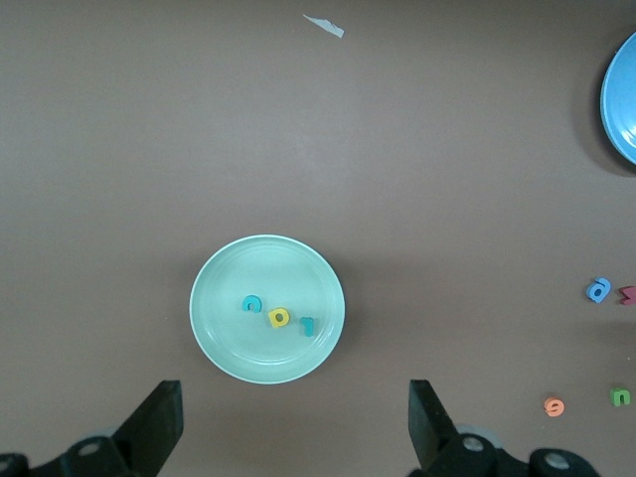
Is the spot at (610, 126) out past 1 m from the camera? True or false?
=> False
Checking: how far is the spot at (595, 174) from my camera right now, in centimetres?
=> It's roughly 51.4 cm from the lens.
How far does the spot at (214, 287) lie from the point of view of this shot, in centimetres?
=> The spot at (214, 287) sits about 50.2 cm away.
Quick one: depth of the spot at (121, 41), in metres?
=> That's 0.470 m.
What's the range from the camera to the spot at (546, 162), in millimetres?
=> Around 510 mm.
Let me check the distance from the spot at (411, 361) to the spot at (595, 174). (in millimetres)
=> Straight line: 355 mm.
